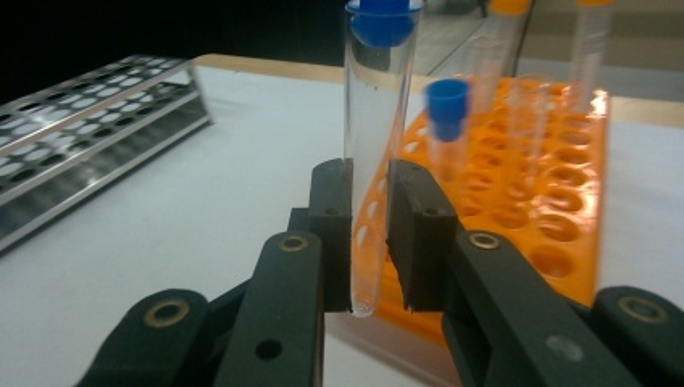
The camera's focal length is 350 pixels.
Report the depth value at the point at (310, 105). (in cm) I'd say 42.0 centimeters.
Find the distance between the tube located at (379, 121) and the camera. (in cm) Somewhere near 7.4 centimeters.
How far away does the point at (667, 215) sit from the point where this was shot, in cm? The point at (667, 215) sits about 23.5 centimeters away.
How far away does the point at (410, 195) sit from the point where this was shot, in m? About 0.082 meters.
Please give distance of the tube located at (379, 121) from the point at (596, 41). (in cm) Looks like 23.0 centimeters.
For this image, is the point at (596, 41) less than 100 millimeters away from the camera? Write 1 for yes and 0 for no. 0
